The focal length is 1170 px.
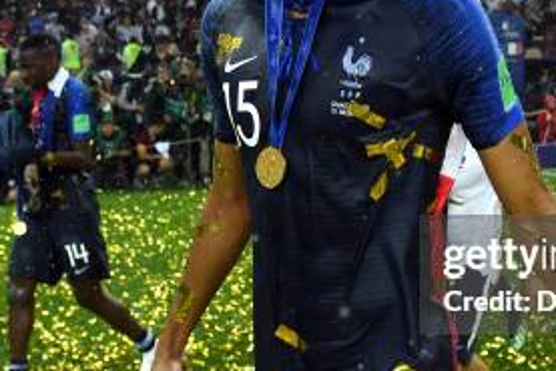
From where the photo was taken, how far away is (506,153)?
8.21ft

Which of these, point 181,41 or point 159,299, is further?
point 181,41

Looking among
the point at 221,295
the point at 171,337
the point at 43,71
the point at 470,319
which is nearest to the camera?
the point at 171,337

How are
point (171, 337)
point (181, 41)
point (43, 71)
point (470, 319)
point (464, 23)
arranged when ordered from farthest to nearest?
point (181, 41) > point (43, 71) > point (470, 319) > point (171, 337) > point (464, 23)

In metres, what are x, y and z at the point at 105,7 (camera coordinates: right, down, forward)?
(-3.94, -4.08, 26.58)

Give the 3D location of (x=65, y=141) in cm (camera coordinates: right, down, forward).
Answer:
(-123, -26, 676)

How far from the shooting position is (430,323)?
8.60ft

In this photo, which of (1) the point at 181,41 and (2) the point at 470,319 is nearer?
(2) the point at 470,319

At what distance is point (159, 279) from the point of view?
10.9 metres

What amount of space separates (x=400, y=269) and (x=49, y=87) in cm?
468

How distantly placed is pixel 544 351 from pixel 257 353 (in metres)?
5.59

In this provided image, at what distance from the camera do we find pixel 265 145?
2596mm

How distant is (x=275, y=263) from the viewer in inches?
104

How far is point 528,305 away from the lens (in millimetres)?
8044

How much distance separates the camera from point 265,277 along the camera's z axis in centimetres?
268

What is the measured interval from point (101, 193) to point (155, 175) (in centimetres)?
147

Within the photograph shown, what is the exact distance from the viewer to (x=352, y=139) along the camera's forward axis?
2.48 meters

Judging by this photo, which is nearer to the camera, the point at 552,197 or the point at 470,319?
the point at 552,197

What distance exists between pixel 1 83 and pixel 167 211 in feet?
19.6

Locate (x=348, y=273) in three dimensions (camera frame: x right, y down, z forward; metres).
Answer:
(0.15, 0.19, 2.53)

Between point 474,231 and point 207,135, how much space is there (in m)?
12.2

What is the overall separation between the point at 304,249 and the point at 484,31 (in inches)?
24.4

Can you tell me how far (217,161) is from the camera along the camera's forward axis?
2.95 m
